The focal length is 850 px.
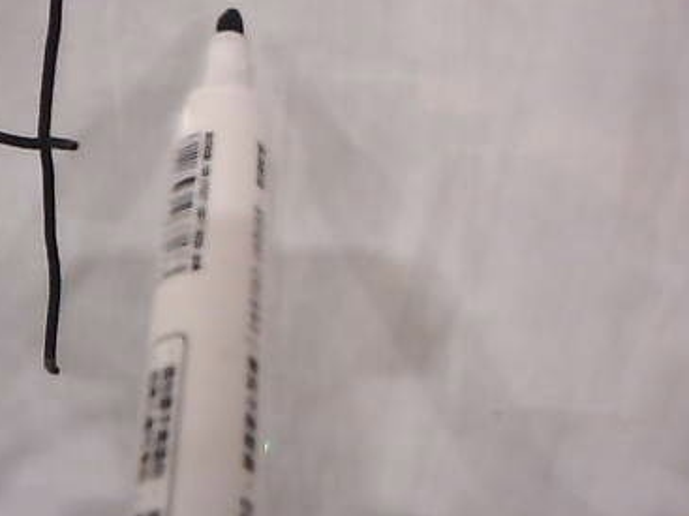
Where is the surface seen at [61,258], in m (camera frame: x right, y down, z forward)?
(-0.057, 0.000, 0.169)

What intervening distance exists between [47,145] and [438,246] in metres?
0.078

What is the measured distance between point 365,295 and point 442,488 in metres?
0.050

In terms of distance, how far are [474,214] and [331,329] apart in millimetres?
37

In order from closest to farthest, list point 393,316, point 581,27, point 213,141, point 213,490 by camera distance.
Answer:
point 213,490
point 213,141
point 581,27
point 393,316

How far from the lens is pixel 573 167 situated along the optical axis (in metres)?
0.164

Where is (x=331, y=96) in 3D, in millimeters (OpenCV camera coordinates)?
(-2, -30, 157)

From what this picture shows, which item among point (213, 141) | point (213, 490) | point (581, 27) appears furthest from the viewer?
point (581, 27)

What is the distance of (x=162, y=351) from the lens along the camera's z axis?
9.3 centimetres

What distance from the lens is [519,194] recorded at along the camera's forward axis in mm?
165

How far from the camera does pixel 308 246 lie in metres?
0.169

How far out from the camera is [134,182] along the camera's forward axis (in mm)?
163

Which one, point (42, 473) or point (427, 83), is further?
point (42, 473)

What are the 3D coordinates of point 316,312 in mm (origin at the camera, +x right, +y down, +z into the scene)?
(-6, 11, 174)

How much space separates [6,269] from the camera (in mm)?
169

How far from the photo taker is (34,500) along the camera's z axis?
0.629 feet

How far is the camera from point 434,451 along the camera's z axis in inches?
7.38

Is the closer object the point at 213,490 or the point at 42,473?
the point at 213,490

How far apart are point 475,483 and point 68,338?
0.093m

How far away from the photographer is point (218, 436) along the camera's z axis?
0.088 m

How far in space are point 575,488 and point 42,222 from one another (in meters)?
0.126

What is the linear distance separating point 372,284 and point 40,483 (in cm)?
9.0

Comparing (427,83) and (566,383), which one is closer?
(427,83)
